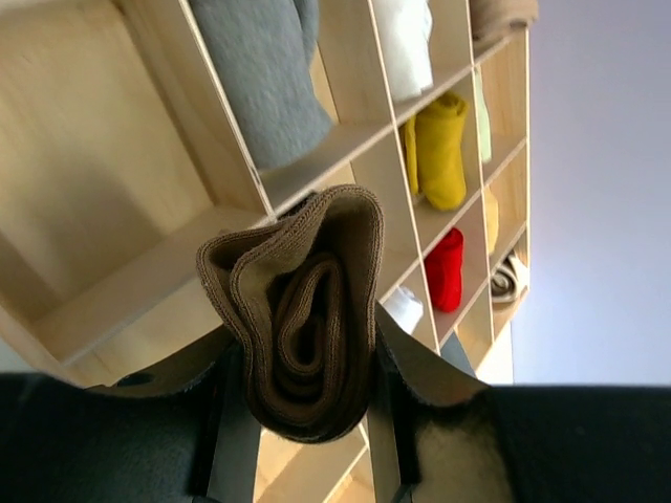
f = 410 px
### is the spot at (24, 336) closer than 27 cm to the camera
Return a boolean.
true

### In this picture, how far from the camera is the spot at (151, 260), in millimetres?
It's 196 mm away.

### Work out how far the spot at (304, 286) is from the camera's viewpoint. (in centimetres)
Its depth is about 11.0 cm.

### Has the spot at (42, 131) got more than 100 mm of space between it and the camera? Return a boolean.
true

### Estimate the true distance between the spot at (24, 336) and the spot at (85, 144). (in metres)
Approximately 0.085 m.

